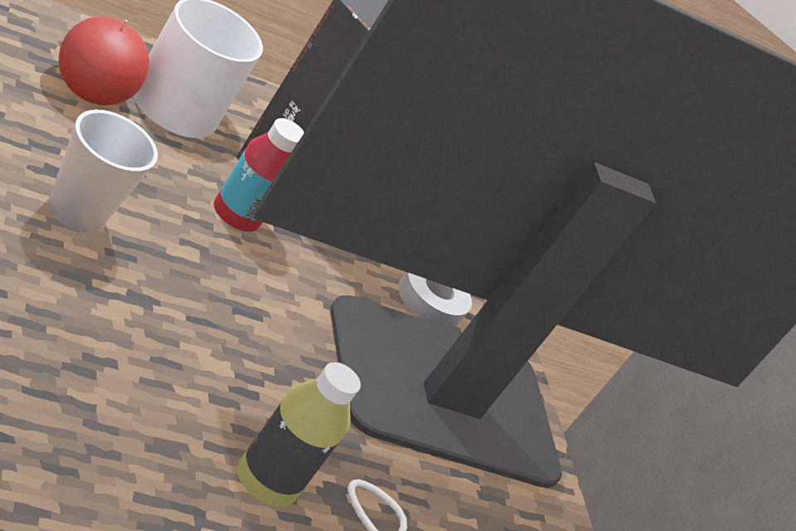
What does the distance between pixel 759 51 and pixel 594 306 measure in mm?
278

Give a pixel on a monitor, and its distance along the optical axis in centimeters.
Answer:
(547,206), 137.5 centimeters

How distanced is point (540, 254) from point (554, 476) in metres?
0.23

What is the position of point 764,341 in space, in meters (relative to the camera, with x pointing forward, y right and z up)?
(1.516, 0.330, -0.068)

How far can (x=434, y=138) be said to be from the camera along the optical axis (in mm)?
1313

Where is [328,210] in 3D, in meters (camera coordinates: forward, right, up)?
(1.346, -0.055, 0.044)

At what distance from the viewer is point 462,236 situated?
1.38 meters

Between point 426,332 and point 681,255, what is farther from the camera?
point 426,332

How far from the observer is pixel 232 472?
4.243 ft

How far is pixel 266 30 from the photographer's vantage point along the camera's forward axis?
3.17 meters

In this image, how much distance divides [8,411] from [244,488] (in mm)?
190

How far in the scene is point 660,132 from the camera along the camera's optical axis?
1.34m

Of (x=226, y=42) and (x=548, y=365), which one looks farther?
(x=548, y=365)

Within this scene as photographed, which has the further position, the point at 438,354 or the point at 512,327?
the point at 438,354

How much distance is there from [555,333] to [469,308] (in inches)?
53.02

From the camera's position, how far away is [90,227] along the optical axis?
140.8 centimetres

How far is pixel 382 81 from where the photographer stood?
1270mm

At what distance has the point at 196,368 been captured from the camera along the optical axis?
4.460 ft
